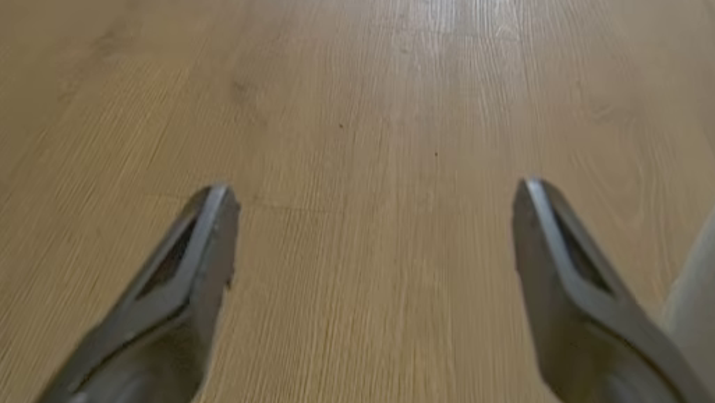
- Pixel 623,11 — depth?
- About 831 mm from the camera.
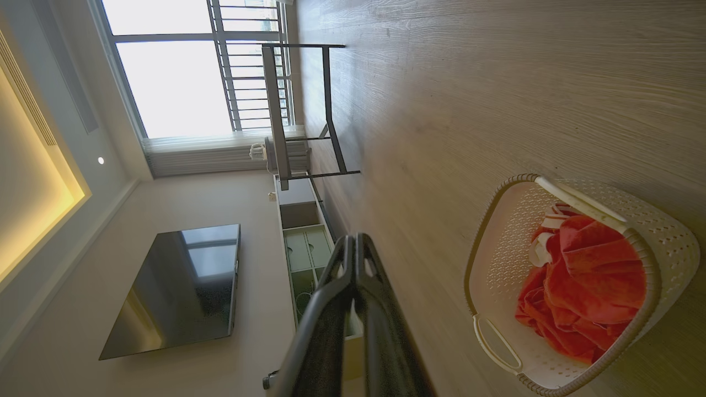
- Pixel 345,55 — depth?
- About 1617 mm from the camera.
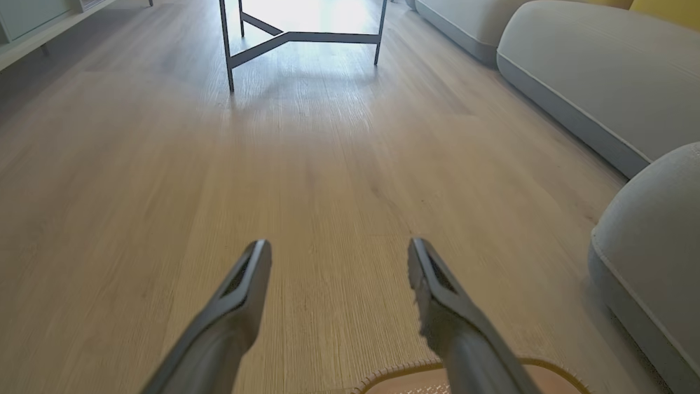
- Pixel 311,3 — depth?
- About 2334 mm from the camera.
